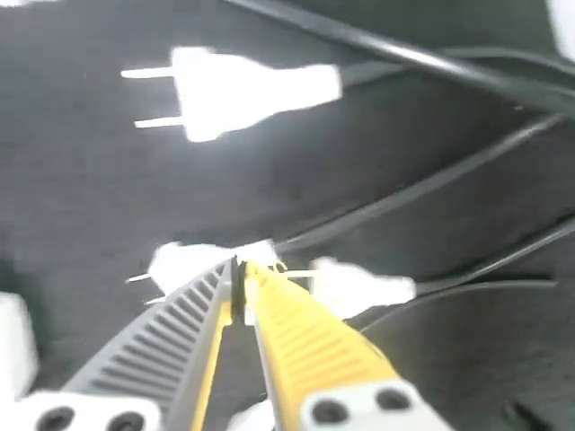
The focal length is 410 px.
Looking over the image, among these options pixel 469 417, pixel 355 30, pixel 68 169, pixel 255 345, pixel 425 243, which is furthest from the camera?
pixel 469 417

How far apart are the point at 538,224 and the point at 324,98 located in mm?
94

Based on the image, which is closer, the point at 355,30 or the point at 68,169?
the point at 355,30

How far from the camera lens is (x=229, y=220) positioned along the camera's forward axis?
0.466 ft

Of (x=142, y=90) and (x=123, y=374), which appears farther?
(x=142, y=90)

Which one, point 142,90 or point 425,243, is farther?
point 425,243

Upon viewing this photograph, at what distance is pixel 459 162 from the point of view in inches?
5.22

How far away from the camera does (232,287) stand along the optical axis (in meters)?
0.118

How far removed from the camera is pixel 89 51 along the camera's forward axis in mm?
110

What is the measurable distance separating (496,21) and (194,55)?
81 mm

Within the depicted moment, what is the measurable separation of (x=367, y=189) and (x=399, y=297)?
0.054 metres

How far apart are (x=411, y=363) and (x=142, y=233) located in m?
0.133

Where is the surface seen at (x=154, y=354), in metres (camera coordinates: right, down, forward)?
(-0.026, 0.031, 0.088)

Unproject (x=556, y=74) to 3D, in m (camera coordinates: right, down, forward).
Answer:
(0.081, -0.039, 0.118)

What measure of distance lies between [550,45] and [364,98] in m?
0.052

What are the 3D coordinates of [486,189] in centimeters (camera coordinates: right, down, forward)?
(7.1, -0.7, 13.9)

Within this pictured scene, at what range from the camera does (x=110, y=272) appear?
15.3 cm

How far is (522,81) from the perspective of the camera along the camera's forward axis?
4.67 inches

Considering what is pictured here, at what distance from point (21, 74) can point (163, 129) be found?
40 millimetres

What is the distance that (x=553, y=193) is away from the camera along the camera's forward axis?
0.141m

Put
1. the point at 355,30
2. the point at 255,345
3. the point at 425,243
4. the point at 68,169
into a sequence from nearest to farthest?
the point at 355,30 → the point at 68,169 → the point at 425,243 → the point at 255,345

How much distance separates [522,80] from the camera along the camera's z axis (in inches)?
4.66

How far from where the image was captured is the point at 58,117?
0.395ft
